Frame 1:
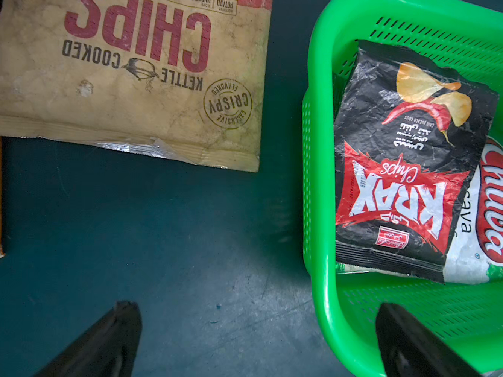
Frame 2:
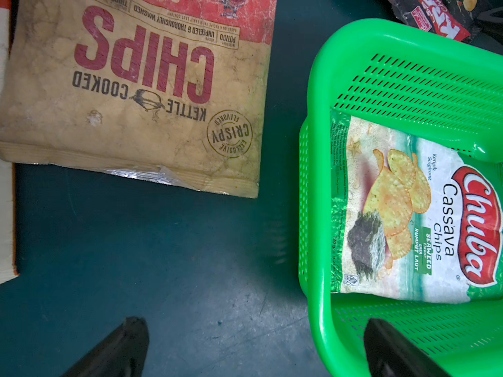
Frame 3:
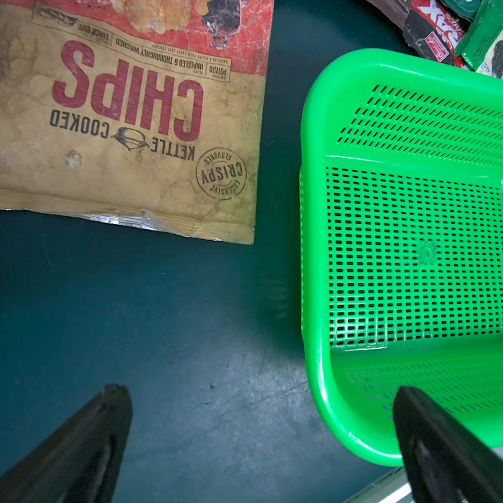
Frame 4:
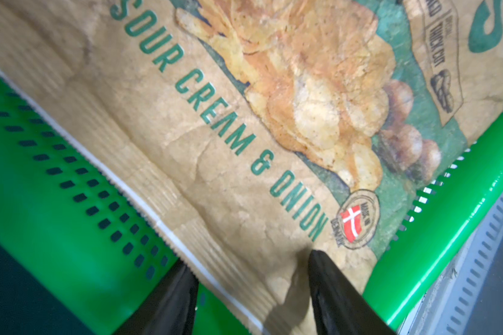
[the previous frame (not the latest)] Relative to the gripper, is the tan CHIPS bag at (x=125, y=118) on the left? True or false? true
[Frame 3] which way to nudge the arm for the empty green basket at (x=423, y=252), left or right right
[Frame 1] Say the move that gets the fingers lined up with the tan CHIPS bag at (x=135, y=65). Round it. left 10 centimetres and up 7 centimetres
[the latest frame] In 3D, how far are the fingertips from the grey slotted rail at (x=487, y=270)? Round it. roughly 32 centimetres
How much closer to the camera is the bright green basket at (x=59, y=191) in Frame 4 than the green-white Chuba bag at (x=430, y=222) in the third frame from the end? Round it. 20 centimetres
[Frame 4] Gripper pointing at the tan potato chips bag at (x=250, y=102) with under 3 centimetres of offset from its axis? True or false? false
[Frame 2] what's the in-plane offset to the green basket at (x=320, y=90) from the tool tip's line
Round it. right 4 centimetres and up 8 centimetres
